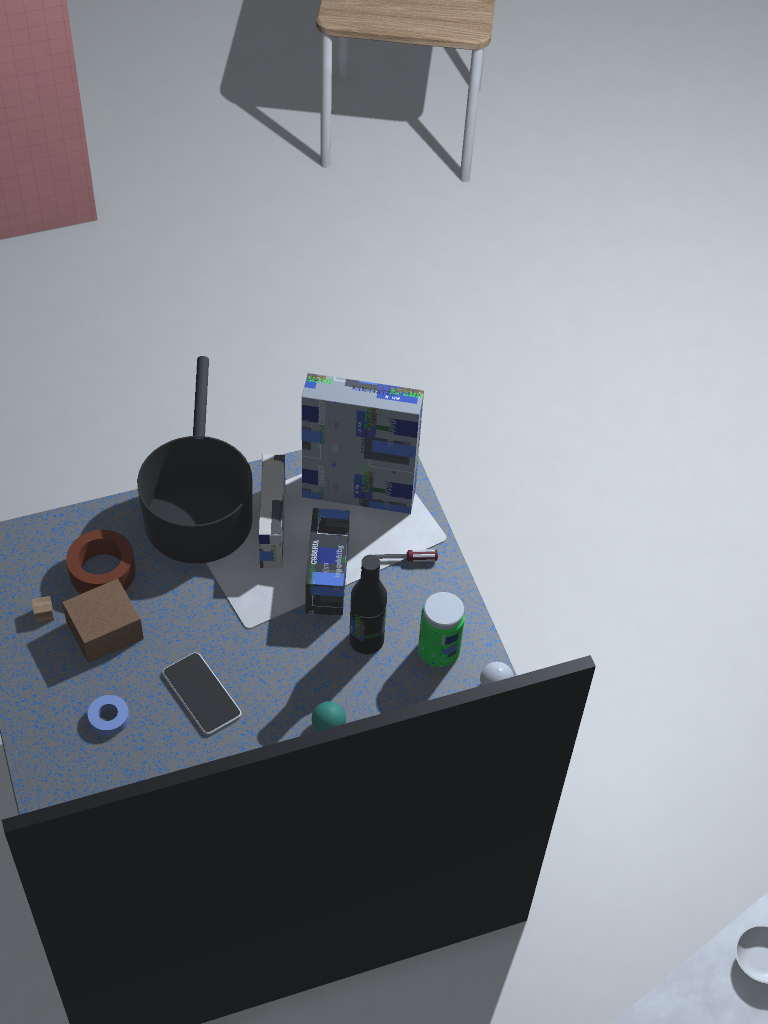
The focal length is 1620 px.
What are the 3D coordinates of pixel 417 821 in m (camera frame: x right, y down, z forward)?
(0.054, 0.496, 2.602)

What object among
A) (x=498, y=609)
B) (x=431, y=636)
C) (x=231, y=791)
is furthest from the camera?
(x=498, y=609)

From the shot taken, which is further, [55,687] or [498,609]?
[498,609]

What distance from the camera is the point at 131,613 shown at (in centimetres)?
272.2

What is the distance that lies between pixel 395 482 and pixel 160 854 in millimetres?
817

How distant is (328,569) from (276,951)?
681 millimetres

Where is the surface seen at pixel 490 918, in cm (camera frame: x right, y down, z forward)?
(20.0, 76.5, 305.7)

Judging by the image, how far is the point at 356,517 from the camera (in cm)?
293.6

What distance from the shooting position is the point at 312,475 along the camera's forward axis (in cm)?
290.2

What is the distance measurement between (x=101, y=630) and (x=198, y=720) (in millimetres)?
222

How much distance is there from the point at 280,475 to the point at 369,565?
344 millimetres

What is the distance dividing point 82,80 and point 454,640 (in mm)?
2556

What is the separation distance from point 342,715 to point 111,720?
37.7cm

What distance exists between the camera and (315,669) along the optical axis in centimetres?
274.5

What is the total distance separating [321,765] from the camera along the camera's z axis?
92.10 inches

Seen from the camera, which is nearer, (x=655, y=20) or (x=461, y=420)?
(x=461, y=420)

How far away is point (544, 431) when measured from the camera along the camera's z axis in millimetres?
3869

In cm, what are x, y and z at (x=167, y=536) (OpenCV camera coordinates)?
(-37.5, 4.2, 281.2)

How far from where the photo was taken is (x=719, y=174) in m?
4.440

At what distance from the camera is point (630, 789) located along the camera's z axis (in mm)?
3309

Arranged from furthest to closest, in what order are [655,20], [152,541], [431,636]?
[655,20] > [152,541] > [431,636]

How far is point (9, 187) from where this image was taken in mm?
4062

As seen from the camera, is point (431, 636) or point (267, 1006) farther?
point (267, 1006)
